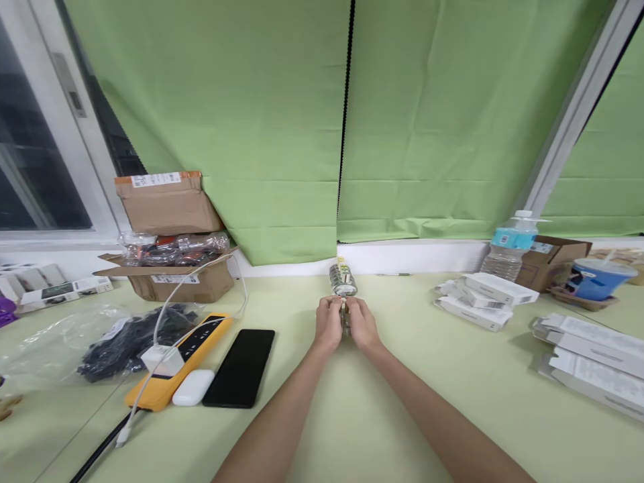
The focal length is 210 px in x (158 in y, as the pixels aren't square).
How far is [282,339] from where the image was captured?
441 mm

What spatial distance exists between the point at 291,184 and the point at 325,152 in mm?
159

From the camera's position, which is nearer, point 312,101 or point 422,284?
point 312,101

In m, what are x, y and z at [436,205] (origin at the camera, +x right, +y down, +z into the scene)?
(0.417, -0.173, 0.787)

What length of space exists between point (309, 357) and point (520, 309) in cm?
61.3

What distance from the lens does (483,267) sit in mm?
708

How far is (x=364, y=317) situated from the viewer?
42.3 cm

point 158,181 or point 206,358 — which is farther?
point 158,181

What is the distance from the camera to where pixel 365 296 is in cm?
63.9

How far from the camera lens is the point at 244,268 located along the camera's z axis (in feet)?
2.19

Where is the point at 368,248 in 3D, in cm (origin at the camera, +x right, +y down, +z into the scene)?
(15.4, 3.2, 71.3)

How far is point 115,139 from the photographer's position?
1.793 ft

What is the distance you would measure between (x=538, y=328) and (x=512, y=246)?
0.27 metres

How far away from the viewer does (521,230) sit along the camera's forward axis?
2.029ft

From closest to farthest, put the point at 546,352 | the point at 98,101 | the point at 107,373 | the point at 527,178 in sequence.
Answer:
the point at 107,373 < the point at 546,352 < the point at 98,101 < the point at 527,178

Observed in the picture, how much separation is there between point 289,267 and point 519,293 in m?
0.60

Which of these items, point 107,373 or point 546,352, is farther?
point 546,352

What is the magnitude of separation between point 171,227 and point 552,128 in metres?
1.19

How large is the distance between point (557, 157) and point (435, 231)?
1.487 ft

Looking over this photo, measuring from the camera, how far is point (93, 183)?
594 millimetres

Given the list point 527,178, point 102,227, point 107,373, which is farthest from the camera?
point 527,178

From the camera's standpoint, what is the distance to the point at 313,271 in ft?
2.36

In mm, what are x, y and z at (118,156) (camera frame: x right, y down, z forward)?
(-596, -329, 569)
